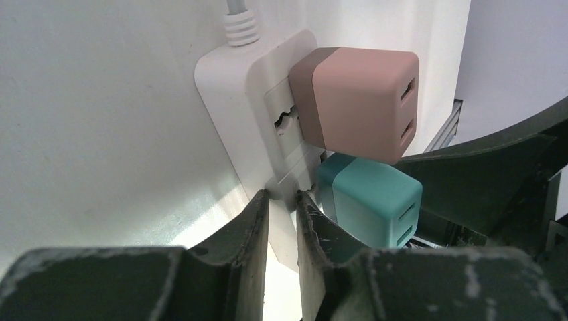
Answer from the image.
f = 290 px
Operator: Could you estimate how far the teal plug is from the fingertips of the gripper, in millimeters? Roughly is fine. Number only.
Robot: 46
